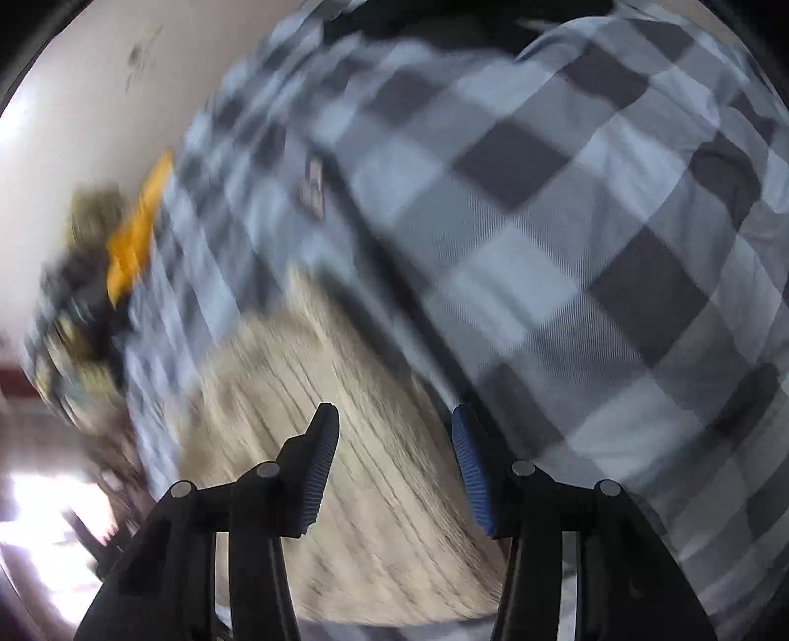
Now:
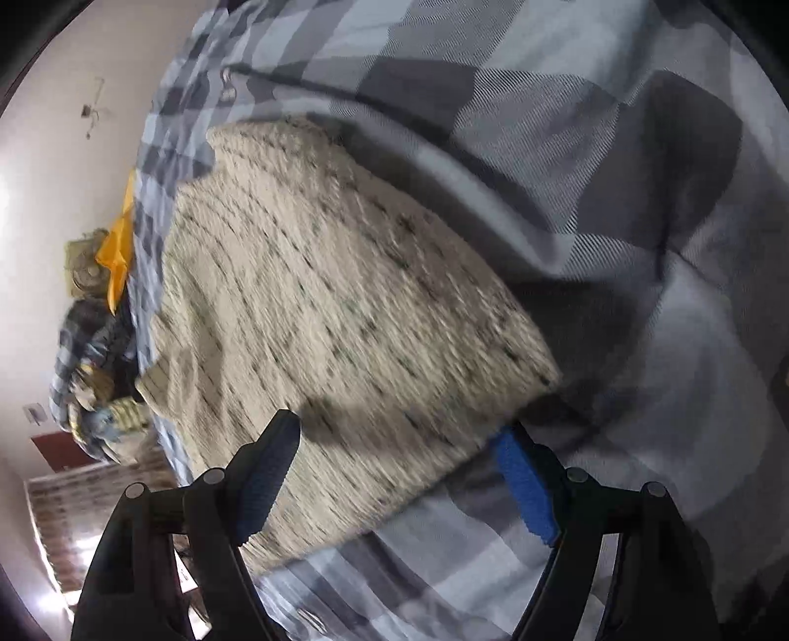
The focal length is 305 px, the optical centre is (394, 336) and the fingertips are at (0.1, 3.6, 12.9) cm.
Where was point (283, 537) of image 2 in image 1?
[326, 607]
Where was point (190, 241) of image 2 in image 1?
[263, 384]
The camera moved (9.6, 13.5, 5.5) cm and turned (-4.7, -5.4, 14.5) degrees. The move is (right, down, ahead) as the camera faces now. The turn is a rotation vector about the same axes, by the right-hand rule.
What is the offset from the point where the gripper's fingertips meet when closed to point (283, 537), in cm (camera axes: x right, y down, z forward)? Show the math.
Match in image 1: (326, 607)
Lens distortion: too large to triangulate
Estimated depth ≈ 16.0 cm
Right of the camera ≈ -7.3 cm
Down from the camera ≈ 13.4 cm
From the fingertips = (right, down, depth) - fingertips = (-7.3, 13.4, 16.0) - (0.1, 3.6, 12.9) = (-7.4, 9.8, 3.1) cm
Between the fingers? no
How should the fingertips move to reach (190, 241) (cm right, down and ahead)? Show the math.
Match in image 1: (263, 384)
Lens distortion: too large to triangulate
Estimated depth ≈ 19.8 cm
Right of the camera ≈ -16.5 cm
Down from the camera ≈ -7.6 cm
From the fingertips = (right, down, depth) - fingertips = (-16.5, -7.6, 19.8) - (0.1, 3.6, 12.9) = (-16.6, -11.2, 6.9) cm
Between the fingers? no
